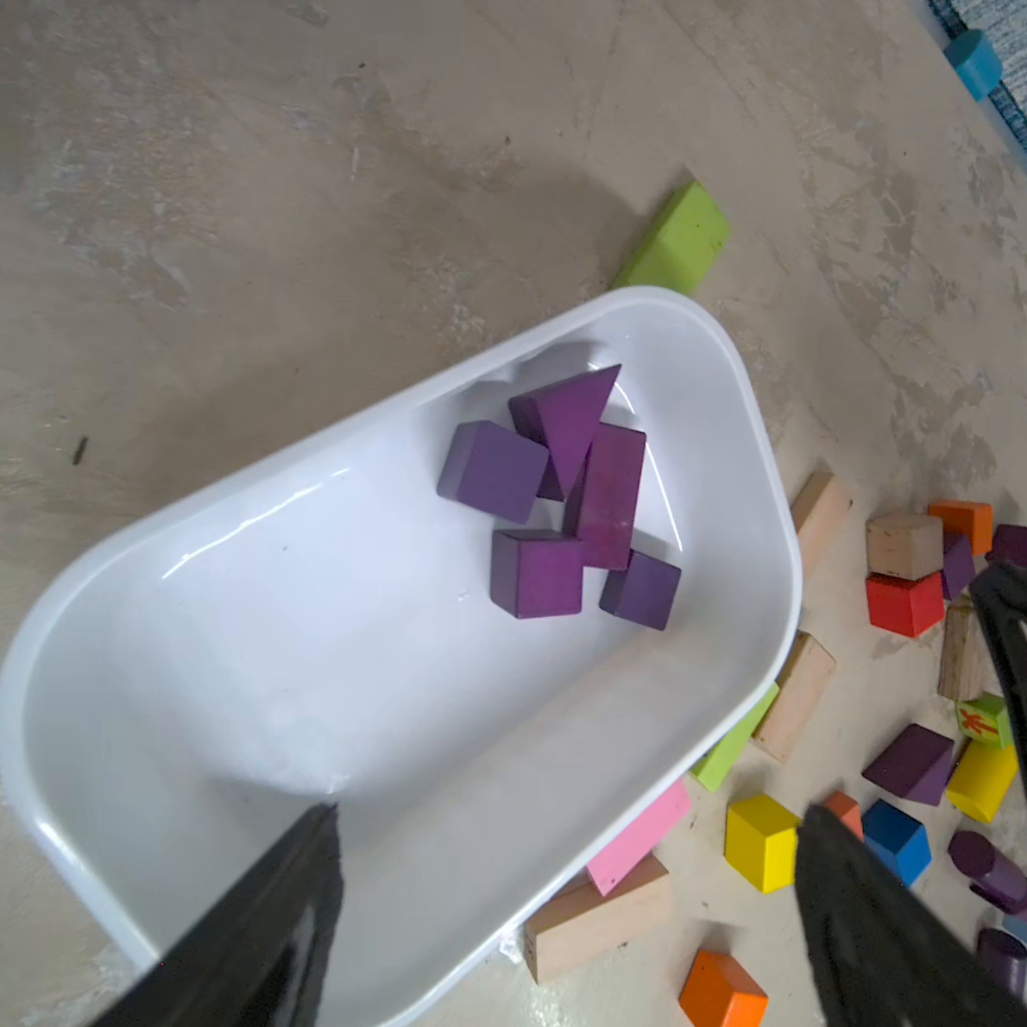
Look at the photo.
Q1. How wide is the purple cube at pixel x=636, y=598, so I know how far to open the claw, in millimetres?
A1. The real-world width of the purple cube at pixel x=636, y=598 is close to 33 mm.

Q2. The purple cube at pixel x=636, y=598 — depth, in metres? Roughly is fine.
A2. The purple cube at pixel x=636, y=598 sits 0.26 m from the camera.

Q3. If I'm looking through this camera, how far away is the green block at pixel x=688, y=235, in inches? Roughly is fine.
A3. From where the picture was taken, the green block at pixel x=688, y=235 is about 10 in away.

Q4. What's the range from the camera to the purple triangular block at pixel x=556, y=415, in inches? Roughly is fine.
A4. The z-distance from the camera to the purple triangular block at pixel x=556, y=415 is 9 in.

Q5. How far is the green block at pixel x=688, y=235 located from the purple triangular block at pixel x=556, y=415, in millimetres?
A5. The distance from the green block at pixel x=688, y=235 to the purple triangular block at pixel x=556, y=415 is 107 mm.

